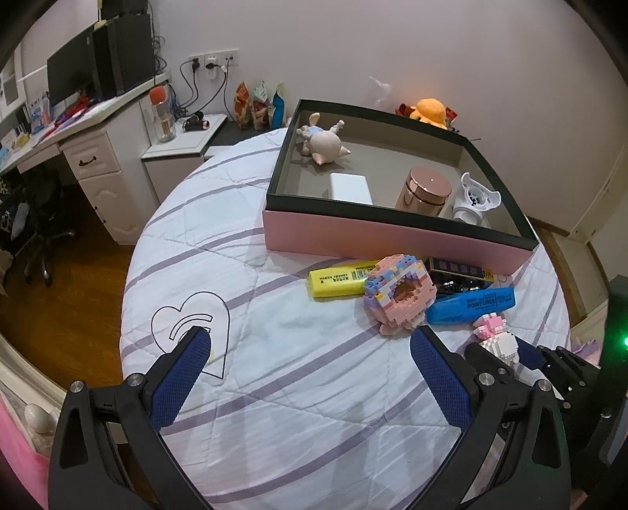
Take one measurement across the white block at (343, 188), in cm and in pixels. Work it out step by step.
True size ≈ 4.0 cm
Edges: (329, 187), (369, 190)
Size in pixels = √((369 - 329)² + (190 - 187)²) = 40 px
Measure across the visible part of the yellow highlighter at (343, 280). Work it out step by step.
True size ≈ 2.7 cm
Edges: (342, 263), (345, 297)
Size in pixels = √((345 - 342)² + (297 - 263)²) = 34 px
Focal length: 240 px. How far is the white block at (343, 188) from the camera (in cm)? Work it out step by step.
Depth = focal length · true size / size in pixels = 240 · 4.0 / 40 = 24.0 cm
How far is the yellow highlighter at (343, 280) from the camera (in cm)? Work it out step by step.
Depth = focal length · true size / size in pixels = 240 · 2.7 / 34 = 19.1 cm
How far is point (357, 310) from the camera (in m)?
0.18
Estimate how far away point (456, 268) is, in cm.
19.5
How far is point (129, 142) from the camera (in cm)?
68.5
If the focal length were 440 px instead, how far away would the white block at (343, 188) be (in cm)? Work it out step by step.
Depth = focal length · true size / size in pixels = 440 · 4.0 / 40 = 44.0 cm
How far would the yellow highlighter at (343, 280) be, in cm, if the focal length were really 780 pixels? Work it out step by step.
Depth = focal length · true size / size in pixels = 780 · 2.7 / 34 = 61.9 cm
